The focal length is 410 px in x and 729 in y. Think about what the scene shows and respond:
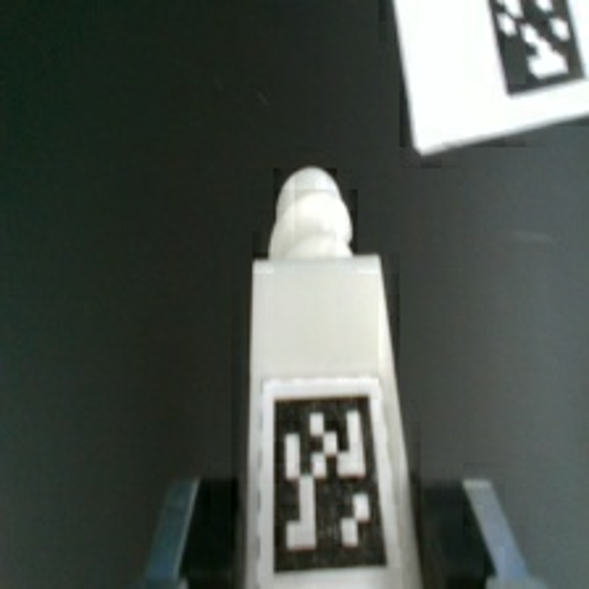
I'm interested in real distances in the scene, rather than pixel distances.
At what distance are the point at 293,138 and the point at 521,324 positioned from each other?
0.13 metres

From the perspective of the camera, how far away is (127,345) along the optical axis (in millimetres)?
204

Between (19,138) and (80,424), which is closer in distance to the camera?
(80,424)

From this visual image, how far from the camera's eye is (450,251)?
21.6 cm

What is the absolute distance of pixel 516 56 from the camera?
23.7 cm

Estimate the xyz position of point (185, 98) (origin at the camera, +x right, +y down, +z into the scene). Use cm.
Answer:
(-6.2, -5.9, 22.8)

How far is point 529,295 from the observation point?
0.21 meters

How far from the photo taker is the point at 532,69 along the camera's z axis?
236 millimetres

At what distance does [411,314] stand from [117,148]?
16.2cm

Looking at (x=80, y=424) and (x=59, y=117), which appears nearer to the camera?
(x=80, y=424)

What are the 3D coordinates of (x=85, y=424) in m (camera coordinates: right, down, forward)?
(-0.100, 0.036, 0.196)

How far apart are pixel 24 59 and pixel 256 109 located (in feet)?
0.43

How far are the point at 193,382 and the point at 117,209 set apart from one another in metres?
0.07

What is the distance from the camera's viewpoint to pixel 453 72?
23.3 centimetres

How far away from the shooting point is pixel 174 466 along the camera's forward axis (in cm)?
19.4

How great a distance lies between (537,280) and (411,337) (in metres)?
0.07

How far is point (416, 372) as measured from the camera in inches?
8.04

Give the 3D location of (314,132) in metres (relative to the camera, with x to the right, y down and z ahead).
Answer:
(0.008, -0.048, 0.225)

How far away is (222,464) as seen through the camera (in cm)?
19.5

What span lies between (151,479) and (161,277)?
0.06 metres

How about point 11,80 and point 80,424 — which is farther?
point 11,80
